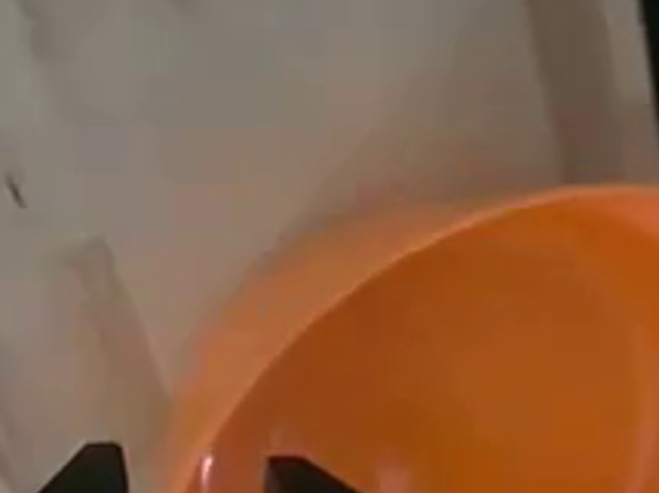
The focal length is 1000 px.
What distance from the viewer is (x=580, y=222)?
6.84 inches

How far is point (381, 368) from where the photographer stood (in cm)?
17.9

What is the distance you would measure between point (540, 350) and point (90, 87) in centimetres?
9.3

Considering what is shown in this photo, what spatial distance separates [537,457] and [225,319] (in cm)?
6.6

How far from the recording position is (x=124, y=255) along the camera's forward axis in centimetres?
16.1

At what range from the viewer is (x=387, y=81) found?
0.170 m

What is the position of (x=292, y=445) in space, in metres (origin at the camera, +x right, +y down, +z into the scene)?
(-0.007, 0.035, 0.177)

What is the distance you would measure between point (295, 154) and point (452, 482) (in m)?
0.069

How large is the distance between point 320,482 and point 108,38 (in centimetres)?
8.4

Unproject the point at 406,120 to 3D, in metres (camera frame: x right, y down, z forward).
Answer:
(0.012, -0.021, 0.173)

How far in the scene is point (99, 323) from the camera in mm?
162

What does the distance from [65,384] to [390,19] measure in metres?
0.080

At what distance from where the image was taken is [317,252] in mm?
169

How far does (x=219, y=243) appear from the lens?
16.6 cm

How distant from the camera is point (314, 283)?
0.510ft

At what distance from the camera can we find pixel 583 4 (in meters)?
0.179

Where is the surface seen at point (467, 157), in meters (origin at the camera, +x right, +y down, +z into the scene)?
(0.022, -0.015, 0.179)
